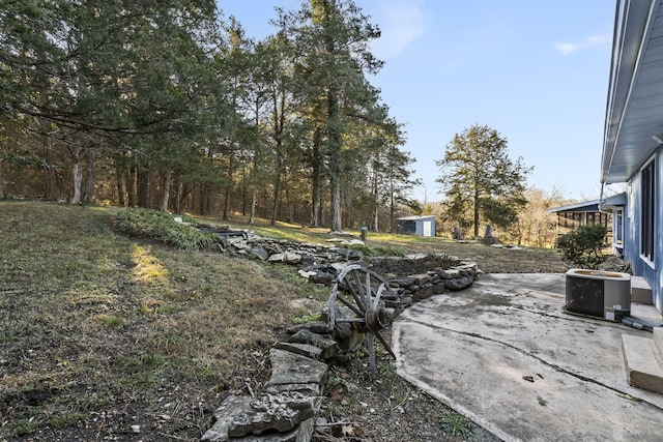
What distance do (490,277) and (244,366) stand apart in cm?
649

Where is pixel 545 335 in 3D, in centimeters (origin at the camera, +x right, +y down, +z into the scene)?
(247, 133, 361)

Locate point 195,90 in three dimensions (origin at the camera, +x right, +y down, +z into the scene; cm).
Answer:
(-232, -223, 533)

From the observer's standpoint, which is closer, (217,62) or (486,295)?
(486,295)

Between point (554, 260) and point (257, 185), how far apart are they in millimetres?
12090

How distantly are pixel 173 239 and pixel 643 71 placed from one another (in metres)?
6.79

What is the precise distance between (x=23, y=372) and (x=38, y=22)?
147 inches

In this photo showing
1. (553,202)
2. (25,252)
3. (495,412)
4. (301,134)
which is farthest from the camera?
(553,202)

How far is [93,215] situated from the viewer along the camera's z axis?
7.29 meters

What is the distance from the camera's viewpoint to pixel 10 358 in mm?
2207

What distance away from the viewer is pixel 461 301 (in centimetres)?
522

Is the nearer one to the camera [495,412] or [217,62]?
[495,412]

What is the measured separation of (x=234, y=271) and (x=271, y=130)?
40.4 ft

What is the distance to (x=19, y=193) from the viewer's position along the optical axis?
17.2 metres

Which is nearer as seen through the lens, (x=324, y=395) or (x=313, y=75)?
(x=324, y=395)

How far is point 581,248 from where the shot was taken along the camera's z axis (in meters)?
6.52

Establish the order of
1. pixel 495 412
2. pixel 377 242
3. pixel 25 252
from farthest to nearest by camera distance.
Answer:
pixel 377 242 → pixel 25 252 → pixel 495 412

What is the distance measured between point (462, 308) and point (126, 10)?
725 cm

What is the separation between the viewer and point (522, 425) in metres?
2.03

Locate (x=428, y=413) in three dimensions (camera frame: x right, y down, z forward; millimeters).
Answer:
(691, 1374, 2229)

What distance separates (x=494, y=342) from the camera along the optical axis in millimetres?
3408

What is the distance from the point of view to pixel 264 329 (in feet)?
10.3

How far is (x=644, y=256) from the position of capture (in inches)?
219
